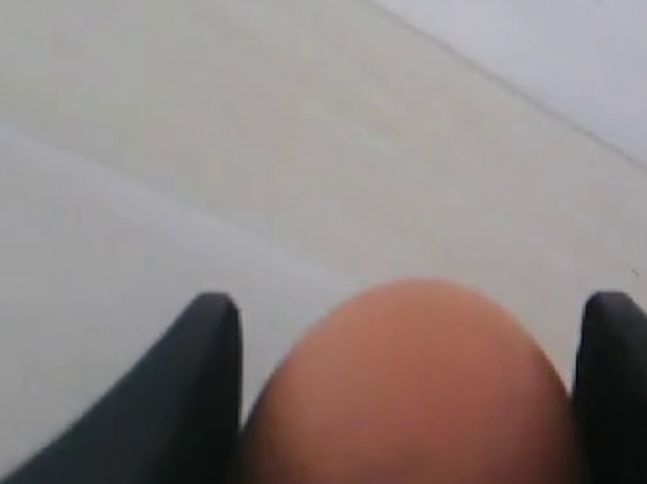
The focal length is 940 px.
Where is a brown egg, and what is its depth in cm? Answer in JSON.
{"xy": [409, 467], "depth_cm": 9.4}
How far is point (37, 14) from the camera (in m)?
0.299
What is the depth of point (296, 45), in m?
0.335
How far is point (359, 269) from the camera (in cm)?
27.0
